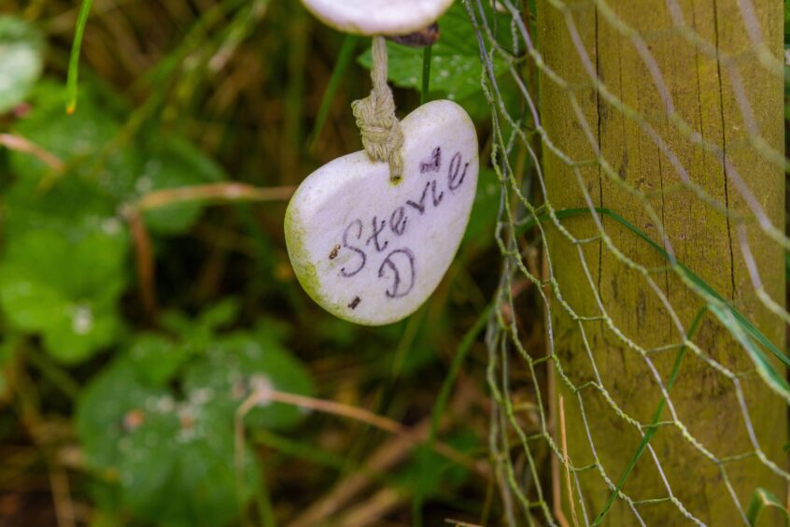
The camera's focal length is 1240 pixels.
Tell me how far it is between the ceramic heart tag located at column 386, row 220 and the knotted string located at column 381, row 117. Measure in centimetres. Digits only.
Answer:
2.6
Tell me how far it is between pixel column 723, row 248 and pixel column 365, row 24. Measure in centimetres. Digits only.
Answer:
10.2
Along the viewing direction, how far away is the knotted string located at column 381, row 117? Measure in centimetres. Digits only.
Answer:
27.9
